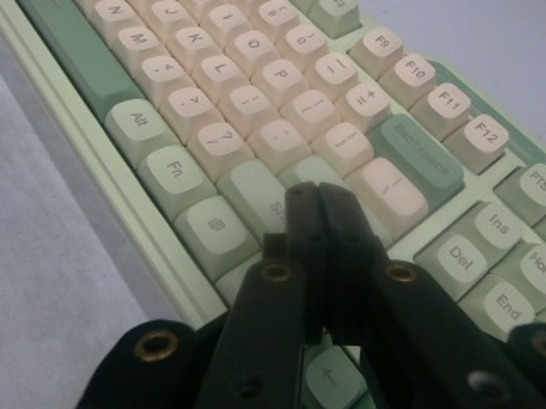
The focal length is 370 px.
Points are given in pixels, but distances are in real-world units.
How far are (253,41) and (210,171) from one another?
63 millimetres

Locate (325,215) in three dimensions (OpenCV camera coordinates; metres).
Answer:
(0.012, 0.003, 0.086)

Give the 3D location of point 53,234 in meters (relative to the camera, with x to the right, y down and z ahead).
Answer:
(-0.076, 0.010, 0.132)

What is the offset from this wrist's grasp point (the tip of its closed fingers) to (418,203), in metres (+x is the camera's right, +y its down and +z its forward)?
(0.036, -0.007, 0.011)

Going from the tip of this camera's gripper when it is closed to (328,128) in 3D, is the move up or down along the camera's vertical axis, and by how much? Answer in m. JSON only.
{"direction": "up", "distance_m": 0.035}

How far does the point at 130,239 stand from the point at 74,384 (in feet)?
0.148

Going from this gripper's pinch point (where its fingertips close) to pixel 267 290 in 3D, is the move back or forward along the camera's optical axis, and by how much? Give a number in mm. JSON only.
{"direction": "back", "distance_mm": 45}

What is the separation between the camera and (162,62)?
0.457 feet

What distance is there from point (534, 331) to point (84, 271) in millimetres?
126

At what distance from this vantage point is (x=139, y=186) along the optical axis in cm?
12.2

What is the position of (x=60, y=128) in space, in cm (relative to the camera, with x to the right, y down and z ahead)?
(-7.8, -2.8, 13.8)

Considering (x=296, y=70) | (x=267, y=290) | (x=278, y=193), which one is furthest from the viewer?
(x=296, y=70)

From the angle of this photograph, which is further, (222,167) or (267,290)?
(222,167)

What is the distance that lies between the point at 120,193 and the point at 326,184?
0.067 m

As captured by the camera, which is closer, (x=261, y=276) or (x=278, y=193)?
(x=261, y=276)

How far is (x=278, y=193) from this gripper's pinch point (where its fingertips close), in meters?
0.016

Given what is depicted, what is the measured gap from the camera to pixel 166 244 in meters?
0.114

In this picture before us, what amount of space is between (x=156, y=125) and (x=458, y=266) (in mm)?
109

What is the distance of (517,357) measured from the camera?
55 mm

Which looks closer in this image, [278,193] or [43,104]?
[278,193]

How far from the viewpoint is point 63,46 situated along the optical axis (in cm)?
13.8

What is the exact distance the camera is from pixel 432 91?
0.468 feet

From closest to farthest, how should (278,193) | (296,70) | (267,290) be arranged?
(267,290)
(278,193)
(296,70)

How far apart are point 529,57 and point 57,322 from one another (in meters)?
0.297

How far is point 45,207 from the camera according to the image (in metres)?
0.136

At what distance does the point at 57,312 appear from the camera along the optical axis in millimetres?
120

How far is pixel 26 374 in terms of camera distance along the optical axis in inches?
4.34
